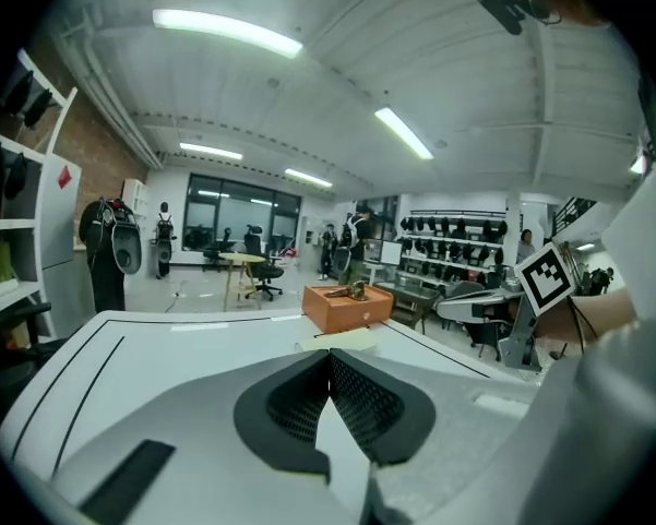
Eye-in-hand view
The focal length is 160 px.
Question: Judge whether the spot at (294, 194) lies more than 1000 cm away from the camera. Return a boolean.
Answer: False

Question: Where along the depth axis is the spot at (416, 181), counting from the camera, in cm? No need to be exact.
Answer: 346

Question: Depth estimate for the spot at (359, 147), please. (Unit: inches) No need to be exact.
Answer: 104

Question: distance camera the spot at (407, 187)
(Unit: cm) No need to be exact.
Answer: 381

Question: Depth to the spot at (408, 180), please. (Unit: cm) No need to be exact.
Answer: 350

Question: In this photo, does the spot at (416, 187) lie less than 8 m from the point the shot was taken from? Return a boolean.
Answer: True

